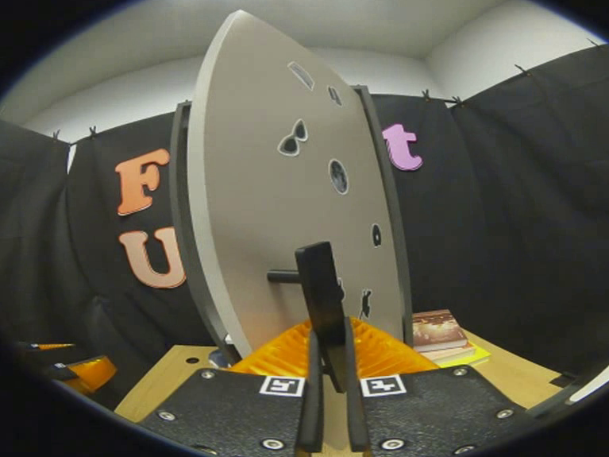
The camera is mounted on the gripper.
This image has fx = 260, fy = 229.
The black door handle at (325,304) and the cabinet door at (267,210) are 6.9 cm apart.
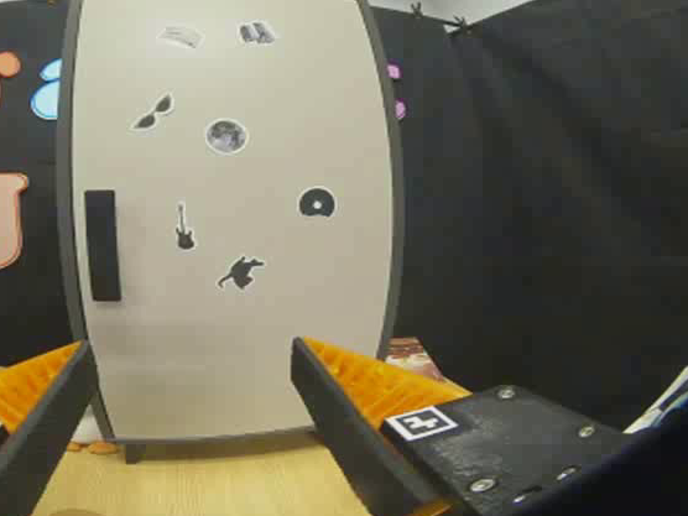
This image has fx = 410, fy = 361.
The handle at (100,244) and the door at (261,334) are 23.2 cm apart.
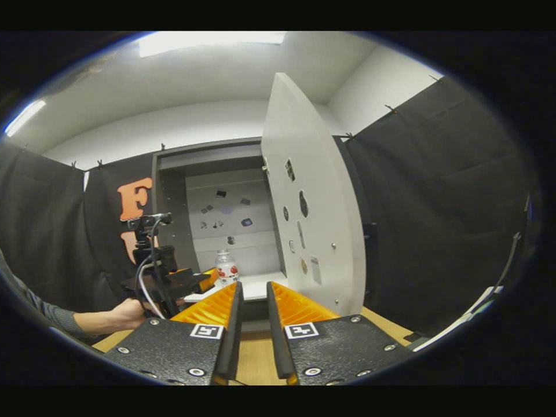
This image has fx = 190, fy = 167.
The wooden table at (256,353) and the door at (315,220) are 69.4 cm apart.
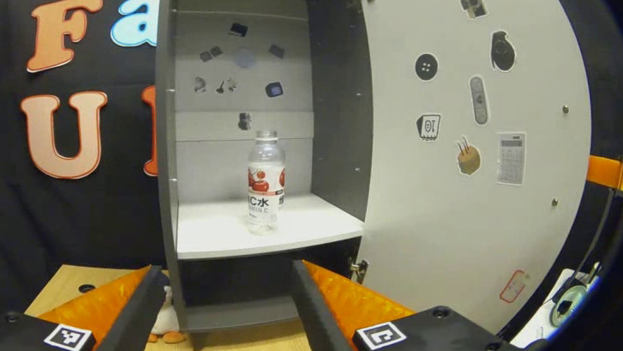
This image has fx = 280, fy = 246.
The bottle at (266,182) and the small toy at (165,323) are 43.7 cm apart.
